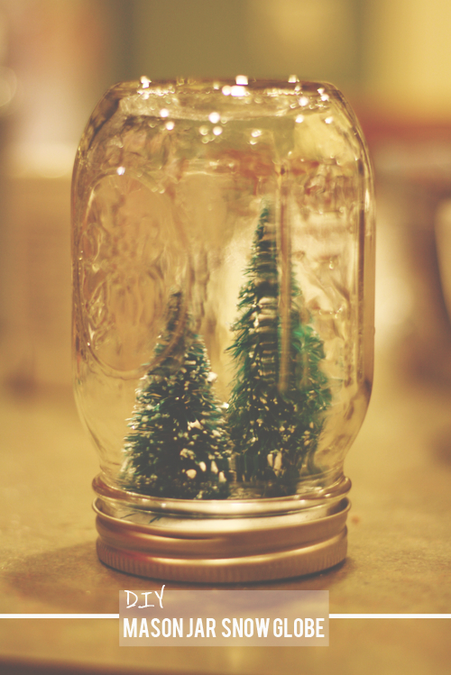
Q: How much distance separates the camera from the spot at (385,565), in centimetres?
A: 34.5 centimetres.
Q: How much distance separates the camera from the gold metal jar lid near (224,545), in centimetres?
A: 32.5 centimetres.
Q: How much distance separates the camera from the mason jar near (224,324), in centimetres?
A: 34.3 centimetres.
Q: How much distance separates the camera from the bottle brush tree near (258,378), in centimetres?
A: 33.4 centimetres.
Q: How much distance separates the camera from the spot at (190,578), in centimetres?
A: 32.7 centimetres.
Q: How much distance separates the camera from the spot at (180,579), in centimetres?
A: 32.7 centimetres.
